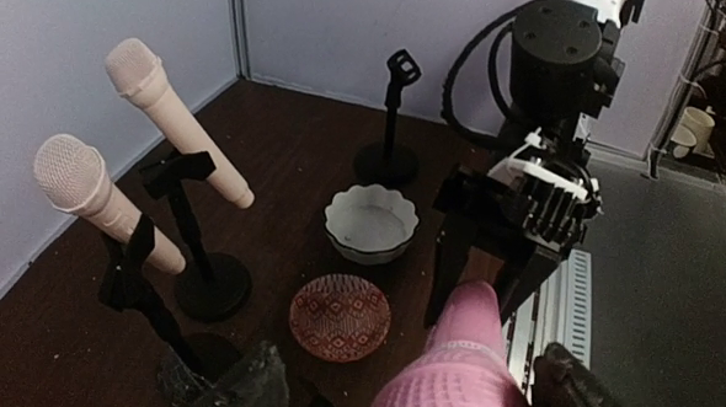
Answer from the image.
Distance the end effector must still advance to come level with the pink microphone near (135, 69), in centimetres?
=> 23 centimetres.
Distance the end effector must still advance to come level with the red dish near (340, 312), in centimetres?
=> 30 centimetres.
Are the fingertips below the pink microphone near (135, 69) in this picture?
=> Yes.
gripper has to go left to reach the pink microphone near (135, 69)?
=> Yes.
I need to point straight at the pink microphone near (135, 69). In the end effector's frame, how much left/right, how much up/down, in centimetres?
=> Left by 23 centimetres and up by 3 centimetres.
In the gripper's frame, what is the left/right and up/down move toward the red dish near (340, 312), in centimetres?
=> Left by 9 centimetres and down by 30 centimetres.
